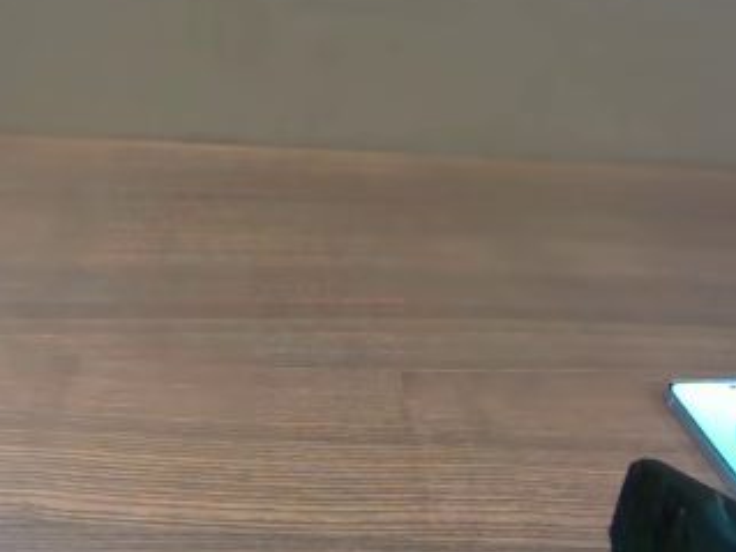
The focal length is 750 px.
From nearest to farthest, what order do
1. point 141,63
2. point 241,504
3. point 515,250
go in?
point 241,504
point 515,250
point 141,63

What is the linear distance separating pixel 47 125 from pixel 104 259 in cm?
21.6

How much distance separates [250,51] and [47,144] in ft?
0.594

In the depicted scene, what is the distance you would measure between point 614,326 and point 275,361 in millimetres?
199

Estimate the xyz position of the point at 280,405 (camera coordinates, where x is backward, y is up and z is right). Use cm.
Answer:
(-36.0, -6.2, -4.3)

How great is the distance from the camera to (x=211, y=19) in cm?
56.5

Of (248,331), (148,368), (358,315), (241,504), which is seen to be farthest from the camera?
(358,315)

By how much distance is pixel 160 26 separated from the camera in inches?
22.11

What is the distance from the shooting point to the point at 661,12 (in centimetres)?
61.0

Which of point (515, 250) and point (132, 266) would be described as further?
point (515, 250)

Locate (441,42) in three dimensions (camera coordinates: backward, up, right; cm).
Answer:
(-60.0, 18.6, 5.7)

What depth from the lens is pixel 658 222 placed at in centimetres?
57.5

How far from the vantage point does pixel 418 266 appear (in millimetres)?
484

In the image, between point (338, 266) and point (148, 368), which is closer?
point (148, 368)

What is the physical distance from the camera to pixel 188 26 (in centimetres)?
56.5

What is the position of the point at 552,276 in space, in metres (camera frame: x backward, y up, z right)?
(-0.493, 0.001, 0.113)

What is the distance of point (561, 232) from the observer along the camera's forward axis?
1.792 feet

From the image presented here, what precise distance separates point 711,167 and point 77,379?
557mm

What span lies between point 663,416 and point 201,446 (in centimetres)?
22.5

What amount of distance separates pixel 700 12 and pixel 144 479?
548mm

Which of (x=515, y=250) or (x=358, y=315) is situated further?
(x=515, y=250)

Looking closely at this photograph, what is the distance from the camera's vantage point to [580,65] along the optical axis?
626mm

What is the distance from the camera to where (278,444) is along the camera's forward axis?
339 millimetres
